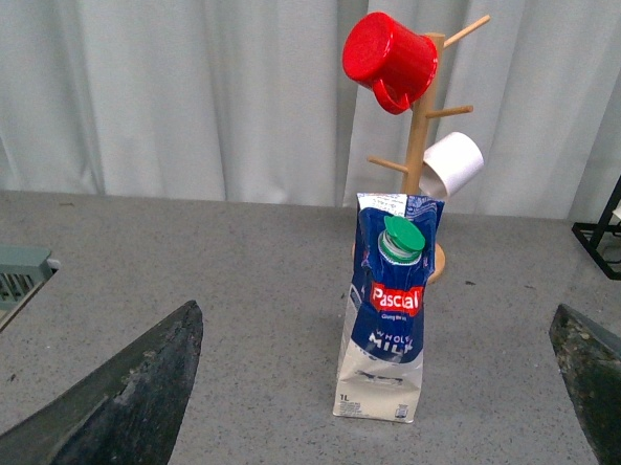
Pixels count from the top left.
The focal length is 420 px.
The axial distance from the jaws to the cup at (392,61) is 33.7 cm.
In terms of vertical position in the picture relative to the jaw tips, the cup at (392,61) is further up.
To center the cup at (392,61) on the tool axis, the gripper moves 4.3 cm to the right and 1.8 cm up.
